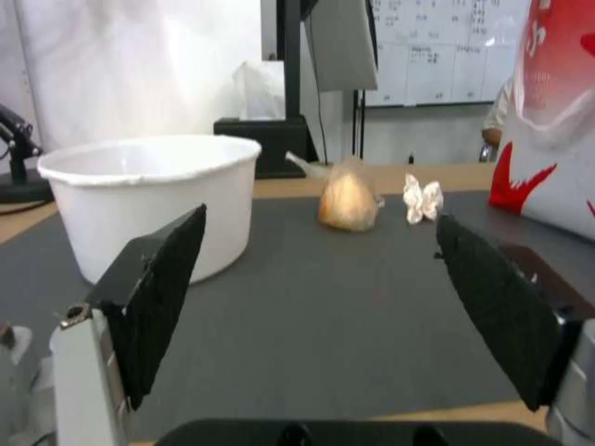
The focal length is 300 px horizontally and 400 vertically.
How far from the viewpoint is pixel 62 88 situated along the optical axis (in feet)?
2.278

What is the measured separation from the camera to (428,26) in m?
2.769

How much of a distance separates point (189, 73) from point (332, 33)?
1.281 m

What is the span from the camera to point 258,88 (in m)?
0.654

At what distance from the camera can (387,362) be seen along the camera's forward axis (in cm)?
21.6

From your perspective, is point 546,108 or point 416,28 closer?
point 546,108

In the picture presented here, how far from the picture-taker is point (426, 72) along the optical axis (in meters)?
2.871

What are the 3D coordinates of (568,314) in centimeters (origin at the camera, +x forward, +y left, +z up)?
(6.9, -6.3, -1.6)

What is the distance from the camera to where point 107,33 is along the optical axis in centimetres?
67.8

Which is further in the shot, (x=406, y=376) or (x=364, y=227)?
(x=364, y=227)

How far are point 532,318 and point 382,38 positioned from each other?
304.9 centimetres

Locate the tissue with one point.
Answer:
[423, 199]

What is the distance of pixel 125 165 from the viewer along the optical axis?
0.403 m

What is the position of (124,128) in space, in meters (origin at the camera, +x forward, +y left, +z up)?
(0.730, 0.421, 0.176)

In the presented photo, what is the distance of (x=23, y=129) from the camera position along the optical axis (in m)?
0.539

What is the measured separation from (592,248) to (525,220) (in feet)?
0.298

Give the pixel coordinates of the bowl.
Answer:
(149, 191)

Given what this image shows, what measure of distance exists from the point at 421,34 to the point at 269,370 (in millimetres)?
3157

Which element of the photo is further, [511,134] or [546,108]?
[511,134]
